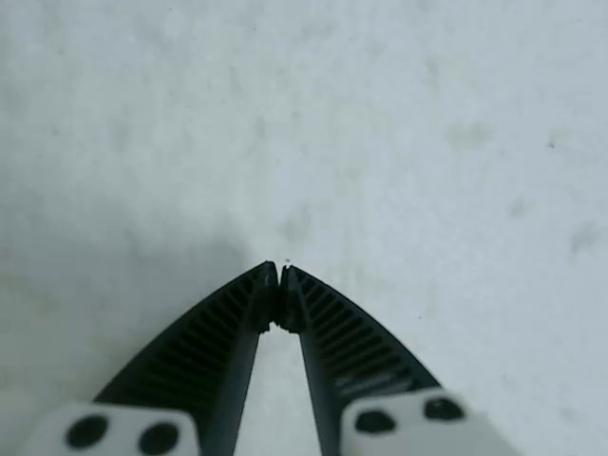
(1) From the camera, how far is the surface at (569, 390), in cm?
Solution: 17.3 centimeters
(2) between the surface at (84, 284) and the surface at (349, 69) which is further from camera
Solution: the surface at (349, 69)
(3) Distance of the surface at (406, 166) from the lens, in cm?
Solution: 15.6 centimeters
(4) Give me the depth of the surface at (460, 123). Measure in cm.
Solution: 16.4 centimeters
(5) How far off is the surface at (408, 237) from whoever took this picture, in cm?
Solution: 15.5 centimeters
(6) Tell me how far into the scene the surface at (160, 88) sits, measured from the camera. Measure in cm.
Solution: 13.3 centimeters
